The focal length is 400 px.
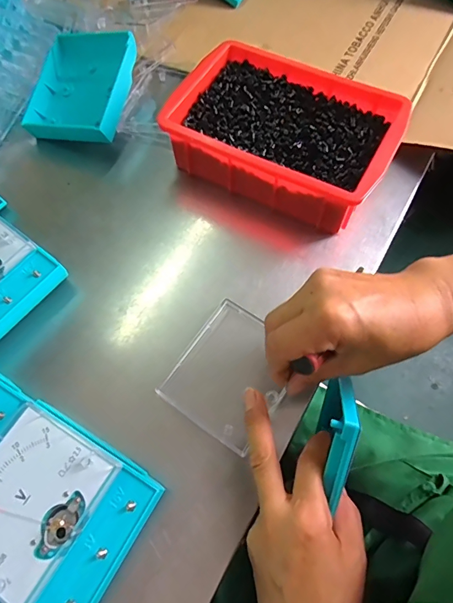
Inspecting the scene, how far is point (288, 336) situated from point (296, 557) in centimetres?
13.3

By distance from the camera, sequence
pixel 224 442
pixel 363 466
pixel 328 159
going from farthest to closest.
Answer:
pixel 363 466 > pixel 328 159 > pixel 224 442

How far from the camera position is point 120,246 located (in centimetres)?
38.3

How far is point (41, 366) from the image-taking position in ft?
1.080

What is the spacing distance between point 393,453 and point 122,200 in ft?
1.351

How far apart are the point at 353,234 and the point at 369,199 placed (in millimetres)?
46

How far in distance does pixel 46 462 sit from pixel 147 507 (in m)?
0.074

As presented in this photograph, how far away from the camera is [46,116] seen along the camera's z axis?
0.439m

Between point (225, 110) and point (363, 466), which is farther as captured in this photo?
point (363, 466)

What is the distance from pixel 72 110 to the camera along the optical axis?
0.432 meters

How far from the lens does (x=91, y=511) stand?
25.5 centimetres

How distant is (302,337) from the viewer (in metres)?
0.236

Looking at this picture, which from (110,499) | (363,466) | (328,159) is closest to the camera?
(110,499)

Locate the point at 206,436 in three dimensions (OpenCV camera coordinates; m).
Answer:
(-0.015, 0.102, 0.301)

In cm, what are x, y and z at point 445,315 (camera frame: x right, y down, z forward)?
(13.2, 0.8, 24.1)

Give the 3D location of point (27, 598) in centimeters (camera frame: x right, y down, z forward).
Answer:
(-11.6, 17.4, 23.3)

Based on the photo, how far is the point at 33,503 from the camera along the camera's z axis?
0.835 feet

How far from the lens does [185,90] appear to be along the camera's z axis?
1.253ft

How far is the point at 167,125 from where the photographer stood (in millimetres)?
358

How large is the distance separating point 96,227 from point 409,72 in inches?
14.99

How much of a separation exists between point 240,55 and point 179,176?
13.6cm

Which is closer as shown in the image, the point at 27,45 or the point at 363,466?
the point at 363,466

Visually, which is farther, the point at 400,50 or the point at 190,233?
the point at 400,50
